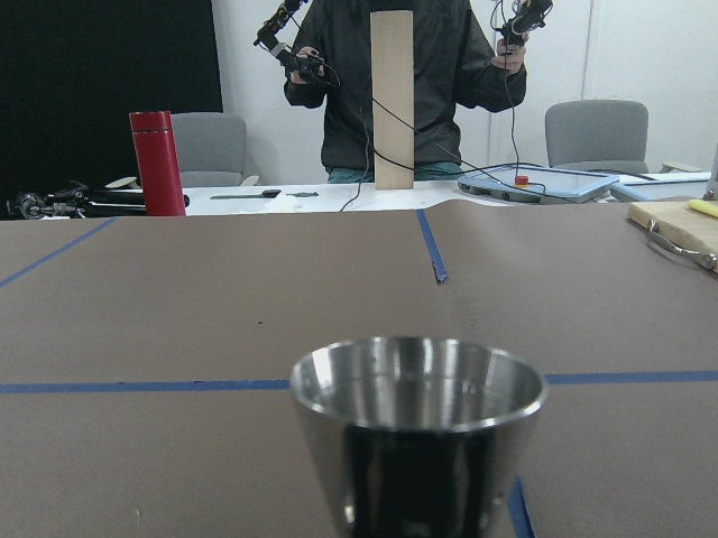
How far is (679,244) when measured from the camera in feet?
1.65

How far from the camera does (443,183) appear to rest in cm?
133.4

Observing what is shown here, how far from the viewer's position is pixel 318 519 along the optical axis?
217 mm

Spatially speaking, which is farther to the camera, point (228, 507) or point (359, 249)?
point (359, 249)

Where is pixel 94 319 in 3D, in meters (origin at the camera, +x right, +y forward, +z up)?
(-0.207, 0.407, -0.038)

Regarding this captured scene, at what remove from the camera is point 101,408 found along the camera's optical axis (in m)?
0.30

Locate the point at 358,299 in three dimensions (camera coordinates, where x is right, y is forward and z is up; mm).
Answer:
(-1, 424, -23)

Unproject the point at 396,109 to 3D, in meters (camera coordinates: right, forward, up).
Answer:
(0.086, 1.212, 0.378)

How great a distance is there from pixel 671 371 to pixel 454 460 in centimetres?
20.3

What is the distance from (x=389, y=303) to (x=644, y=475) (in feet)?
0.72

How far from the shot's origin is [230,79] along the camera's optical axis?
92.59 inches

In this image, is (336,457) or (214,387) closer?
(336,457)

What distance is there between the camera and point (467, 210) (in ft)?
2.16

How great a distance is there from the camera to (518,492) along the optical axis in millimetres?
227

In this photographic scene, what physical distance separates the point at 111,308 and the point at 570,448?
356mm

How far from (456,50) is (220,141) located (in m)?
1.15

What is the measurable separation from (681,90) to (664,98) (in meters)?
0.08

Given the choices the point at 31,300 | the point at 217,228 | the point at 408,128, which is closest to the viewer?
the point at 31,300

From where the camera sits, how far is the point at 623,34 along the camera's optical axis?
7.677 ft

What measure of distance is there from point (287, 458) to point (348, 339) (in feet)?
0.40

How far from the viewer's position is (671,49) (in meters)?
2.37

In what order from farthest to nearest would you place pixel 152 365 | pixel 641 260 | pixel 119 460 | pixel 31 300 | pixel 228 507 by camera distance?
pixel 641 260 → pixel 31 300 → pixel 152 365 → pixel 119 460 → pixel 228 507

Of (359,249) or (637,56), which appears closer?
(359,249)
